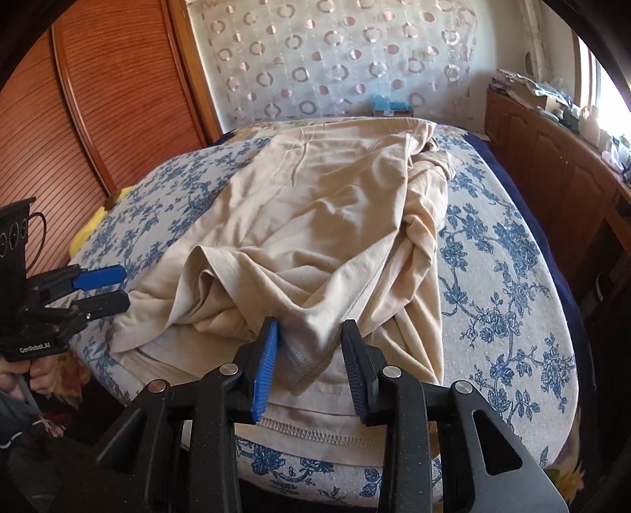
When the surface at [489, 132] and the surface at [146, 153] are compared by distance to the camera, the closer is the surface at [146, 153].
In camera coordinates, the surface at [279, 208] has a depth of 0.226 meters.
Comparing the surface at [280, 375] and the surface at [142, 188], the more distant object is the surface at [142, 188].
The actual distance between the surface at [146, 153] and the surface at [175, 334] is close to 1.110 meters.
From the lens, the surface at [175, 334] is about 0.152 meters away.
